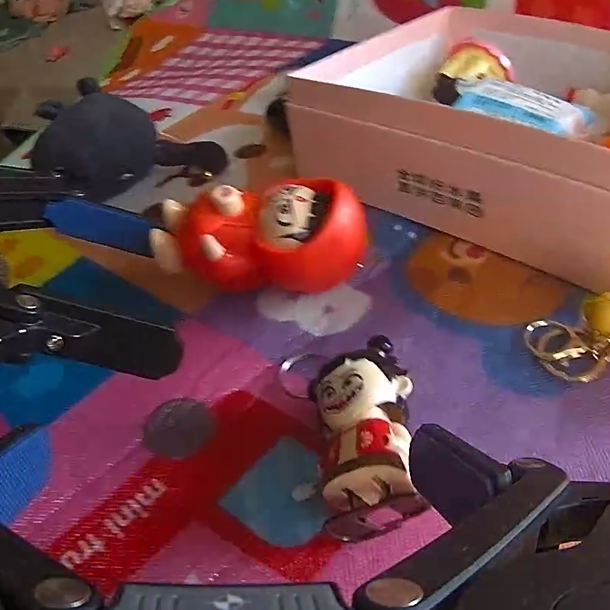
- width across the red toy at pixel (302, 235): 4.0 cm
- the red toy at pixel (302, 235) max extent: 9.7 cm
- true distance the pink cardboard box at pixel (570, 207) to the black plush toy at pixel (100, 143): 27.2 cm
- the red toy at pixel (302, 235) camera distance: 22.6 cm
